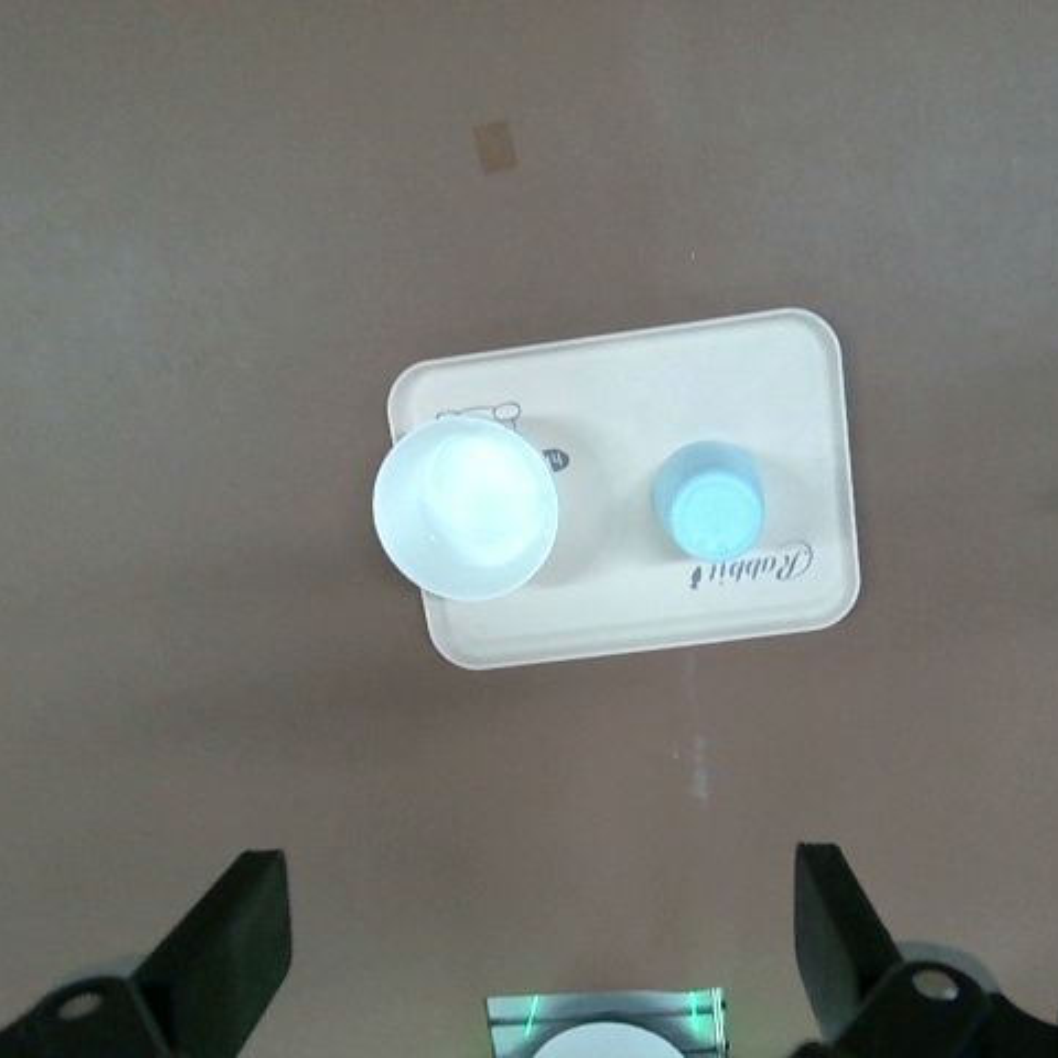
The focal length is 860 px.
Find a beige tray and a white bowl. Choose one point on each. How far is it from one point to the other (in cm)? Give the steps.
Beige tray: pixel (616, 618), depth ≈ 61.0 cm
White bowl: pixel (468, 508), depth ≈ 58.2 cm
Gap across the image ≈ 12.7 cm
Depth gap = 61.0 - 58.2 = 2.8 cm
Total distance = √(gap across the image² + depth gap²) = √(12.7² + 2.8²) = 13.0 cm
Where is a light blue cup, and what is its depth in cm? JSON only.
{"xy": [710, 499], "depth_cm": 50.3}
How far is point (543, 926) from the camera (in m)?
0.666
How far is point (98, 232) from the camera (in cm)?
57.1
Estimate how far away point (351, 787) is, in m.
0.649
